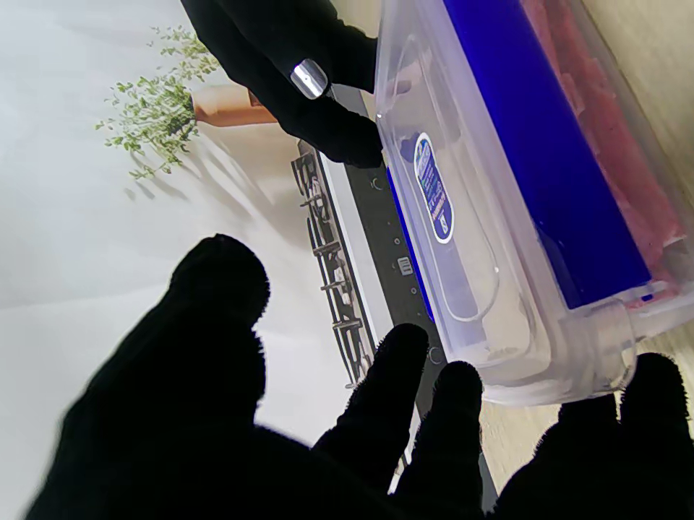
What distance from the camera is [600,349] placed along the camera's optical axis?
100 mm

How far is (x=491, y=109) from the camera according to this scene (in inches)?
4.70

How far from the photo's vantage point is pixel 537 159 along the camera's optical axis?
0.113m

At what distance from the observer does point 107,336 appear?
48.0 centimetres

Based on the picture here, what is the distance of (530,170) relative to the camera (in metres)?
0.112

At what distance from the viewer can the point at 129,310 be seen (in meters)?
0.494

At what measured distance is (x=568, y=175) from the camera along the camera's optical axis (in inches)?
4.34

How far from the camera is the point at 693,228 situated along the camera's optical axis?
0.125m

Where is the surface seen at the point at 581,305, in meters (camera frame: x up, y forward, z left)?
(-0.012, 0.101, -0.064)

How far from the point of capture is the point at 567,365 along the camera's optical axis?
100 mm

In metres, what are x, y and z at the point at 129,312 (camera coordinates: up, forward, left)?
(-0.061, 0.493, 0.249)

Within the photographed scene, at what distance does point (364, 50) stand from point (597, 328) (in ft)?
0.703

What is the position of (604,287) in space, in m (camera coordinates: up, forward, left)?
(-0.008, 0.101, -0.071)

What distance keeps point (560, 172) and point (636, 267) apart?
0.114 feet
